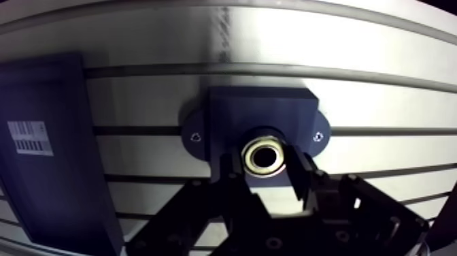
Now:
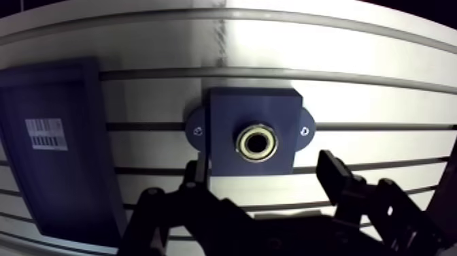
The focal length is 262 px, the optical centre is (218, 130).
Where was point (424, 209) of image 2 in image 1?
[434, 216]
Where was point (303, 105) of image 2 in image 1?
[319, 109]
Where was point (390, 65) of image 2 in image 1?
[412, 64]
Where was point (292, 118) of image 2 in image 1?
[305, 123]
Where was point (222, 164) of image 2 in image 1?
hidden
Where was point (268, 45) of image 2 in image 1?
[279, 38]
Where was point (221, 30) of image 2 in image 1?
[224, 20]
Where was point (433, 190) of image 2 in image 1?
[446, 197]
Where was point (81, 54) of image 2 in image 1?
[64, 48]
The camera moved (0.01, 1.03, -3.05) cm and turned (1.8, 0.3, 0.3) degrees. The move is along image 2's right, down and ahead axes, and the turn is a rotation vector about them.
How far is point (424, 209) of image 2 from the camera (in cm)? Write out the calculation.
In image 1: (434, 216)
Lens distortion: too large to triangulate
Depth by eye ≈ 30.6 cm
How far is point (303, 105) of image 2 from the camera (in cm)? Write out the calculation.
In image 1: (319, 109)
Lens distortion: too large to triangulate
Depth by eye ≈ 23.0 cm
